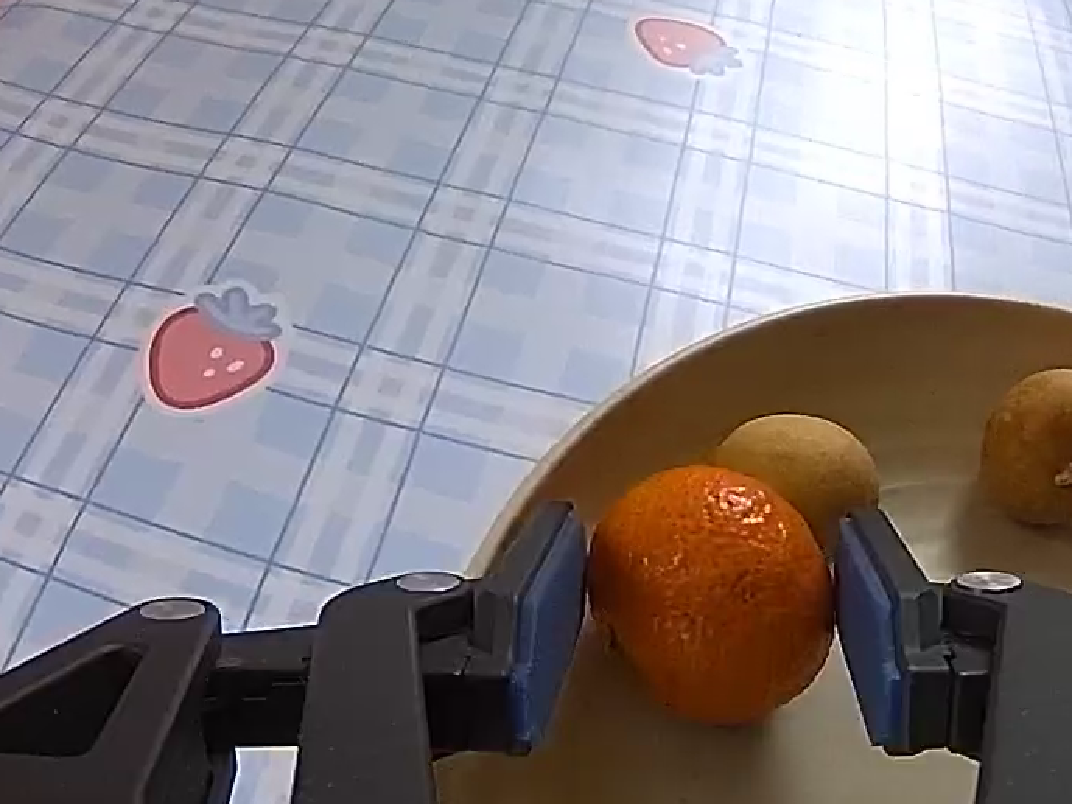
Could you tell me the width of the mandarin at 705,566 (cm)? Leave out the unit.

2.8

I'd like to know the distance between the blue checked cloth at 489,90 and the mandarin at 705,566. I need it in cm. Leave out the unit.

17.2

